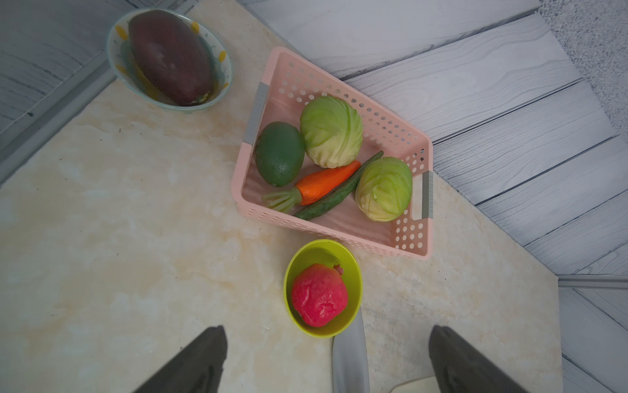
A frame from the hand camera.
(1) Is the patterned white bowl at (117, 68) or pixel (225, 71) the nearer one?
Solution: patterned white bowl at (117, 68)
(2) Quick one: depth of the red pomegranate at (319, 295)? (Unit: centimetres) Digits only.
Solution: 25.0
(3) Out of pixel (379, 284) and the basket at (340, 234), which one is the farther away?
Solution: pixel (379, 284)
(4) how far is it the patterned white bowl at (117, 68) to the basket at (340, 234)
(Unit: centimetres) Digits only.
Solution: 28.9
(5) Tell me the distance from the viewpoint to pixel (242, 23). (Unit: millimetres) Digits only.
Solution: 361
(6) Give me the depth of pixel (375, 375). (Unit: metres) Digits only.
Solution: 0.332
